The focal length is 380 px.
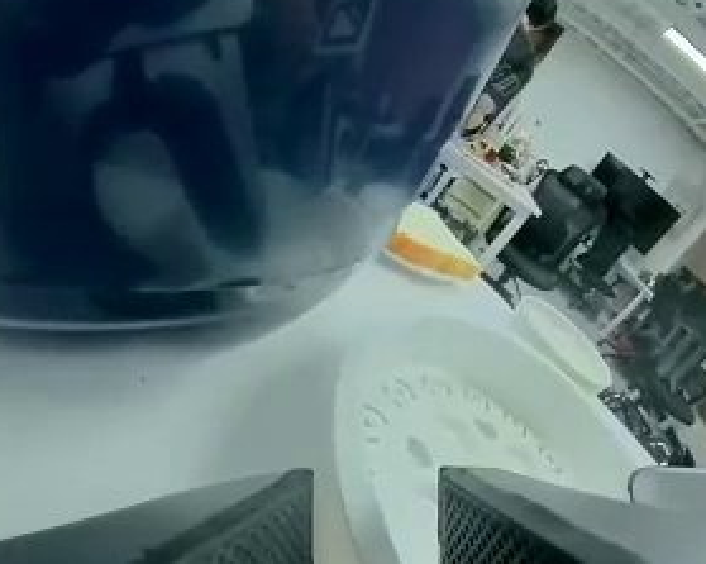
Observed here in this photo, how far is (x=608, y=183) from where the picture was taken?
3.920 m

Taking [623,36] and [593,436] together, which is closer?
[593,436]

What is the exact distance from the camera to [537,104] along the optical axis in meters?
4.004

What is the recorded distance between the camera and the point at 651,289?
11.412 ft

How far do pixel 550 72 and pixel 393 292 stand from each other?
4.899 metres

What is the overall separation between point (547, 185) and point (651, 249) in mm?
2955

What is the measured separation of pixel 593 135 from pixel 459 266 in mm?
4801

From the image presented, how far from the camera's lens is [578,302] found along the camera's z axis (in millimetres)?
4313

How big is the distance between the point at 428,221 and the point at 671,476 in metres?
0.301

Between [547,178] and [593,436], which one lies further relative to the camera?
[547,178]

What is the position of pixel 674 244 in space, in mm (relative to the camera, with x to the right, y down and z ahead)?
(4039, -491, 3902)

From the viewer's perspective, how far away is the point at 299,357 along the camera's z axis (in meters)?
0.195

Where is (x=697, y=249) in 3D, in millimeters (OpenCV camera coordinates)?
(4246, -420, 3704)

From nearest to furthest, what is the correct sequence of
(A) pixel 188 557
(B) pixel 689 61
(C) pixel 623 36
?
(A) pixel 188 557 < (B) pixel 689 61 < (C) pixel 623 36

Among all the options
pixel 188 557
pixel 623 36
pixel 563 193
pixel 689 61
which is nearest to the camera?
pixel 188 557

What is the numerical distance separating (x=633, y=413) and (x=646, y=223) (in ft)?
9.306

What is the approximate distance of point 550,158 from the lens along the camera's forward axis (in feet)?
13.617

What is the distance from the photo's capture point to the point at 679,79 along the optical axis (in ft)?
9.714

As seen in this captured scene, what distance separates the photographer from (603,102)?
3.727m

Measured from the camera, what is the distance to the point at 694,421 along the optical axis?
6.564 feet

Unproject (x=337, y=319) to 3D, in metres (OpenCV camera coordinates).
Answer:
(-0.009, 0.024, 0.235)

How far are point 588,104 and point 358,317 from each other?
195.52 inches
